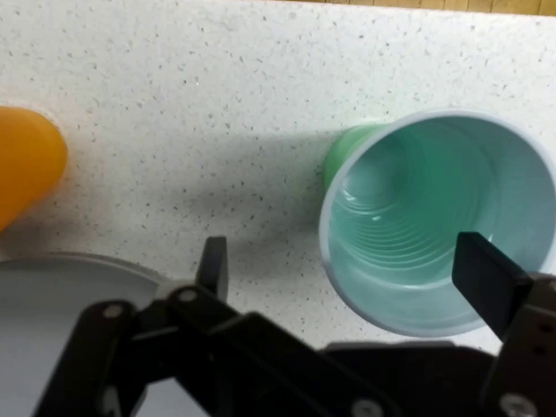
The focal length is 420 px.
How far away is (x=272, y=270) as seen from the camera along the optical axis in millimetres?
294

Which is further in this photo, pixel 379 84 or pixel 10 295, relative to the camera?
pixel 10 295

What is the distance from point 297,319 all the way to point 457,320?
0.478ft

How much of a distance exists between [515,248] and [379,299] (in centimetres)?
6.1

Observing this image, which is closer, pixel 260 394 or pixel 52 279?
pixel 260 394

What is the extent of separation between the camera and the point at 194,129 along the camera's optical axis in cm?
26.5

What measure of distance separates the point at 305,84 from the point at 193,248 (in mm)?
130

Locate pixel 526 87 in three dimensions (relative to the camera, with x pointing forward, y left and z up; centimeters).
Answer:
(26.6, -15.3, 7.4)

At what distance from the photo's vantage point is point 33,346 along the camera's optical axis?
301 millimetres

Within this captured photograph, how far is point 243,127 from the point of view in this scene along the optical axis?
26.6 centimetres

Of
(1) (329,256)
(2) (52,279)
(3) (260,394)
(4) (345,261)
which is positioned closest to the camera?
(3) (260,394)

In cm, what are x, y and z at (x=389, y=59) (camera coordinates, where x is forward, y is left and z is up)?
(25.8, -6.7, 9.0)

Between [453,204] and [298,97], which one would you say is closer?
[453,204]

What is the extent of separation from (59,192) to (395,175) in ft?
0.721

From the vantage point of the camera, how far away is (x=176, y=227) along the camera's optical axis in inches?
11.15

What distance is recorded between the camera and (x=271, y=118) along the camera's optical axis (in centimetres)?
26.5

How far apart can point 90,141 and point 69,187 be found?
35 mm

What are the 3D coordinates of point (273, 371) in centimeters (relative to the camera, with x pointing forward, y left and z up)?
(7.9, 0.1, -3.0)

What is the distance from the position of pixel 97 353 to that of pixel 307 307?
0.226 metres

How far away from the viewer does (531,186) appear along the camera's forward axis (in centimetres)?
17.2

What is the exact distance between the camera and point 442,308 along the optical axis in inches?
7.34

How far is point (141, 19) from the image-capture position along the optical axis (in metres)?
0.245

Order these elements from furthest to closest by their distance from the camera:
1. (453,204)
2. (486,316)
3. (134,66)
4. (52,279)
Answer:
(52,279), (134,66), (453,204), (486,316)
